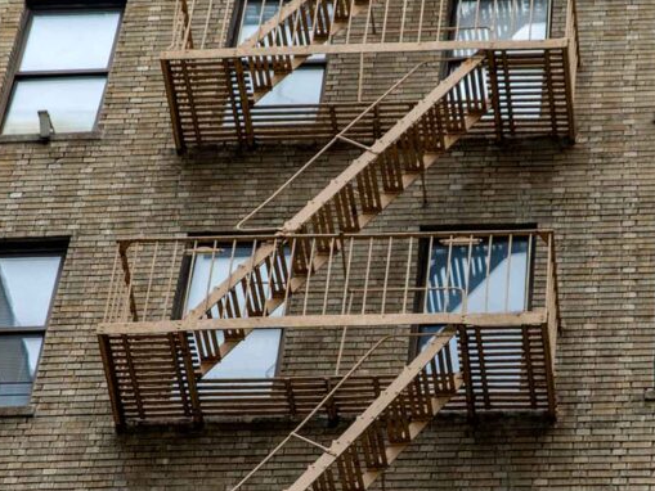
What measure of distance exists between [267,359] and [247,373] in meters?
0.23

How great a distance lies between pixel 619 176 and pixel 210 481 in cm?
505

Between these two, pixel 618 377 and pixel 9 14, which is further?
pixel 9 14

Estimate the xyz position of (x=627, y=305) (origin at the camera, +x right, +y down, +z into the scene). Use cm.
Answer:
(273, 54, 2060)

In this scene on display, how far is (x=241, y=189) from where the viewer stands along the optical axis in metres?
22.2

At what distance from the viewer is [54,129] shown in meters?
23.3

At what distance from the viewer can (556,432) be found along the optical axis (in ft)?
64.9

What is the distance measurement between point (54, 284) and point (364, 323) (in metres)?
3.77

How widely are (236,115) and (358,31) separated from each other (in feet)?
5.81

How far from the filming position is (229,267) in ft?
70.0

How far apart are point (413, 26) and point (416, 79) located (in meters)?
0.88

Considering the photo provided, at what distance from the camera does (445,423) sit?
2000 centimetres

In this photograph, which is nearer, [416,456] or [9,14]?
[416,456]

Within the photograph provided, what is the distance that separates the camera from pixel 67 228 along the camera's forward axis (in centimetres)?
2209

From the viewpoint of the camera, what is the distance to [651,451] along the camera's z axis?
64.0 feet

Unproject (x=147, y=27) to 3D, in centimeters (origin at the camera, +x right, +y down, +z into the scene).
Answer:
(-190, -230, 2393)

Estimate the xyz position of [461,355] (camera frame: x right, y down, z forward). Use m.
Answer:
(1.15, 0.95, 19.45)

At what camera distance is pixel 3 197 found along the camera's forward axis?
22459mm

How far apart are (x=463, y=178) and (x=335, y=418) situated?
3.11 metres

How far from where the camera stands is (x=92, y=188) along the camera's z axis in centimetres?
2243
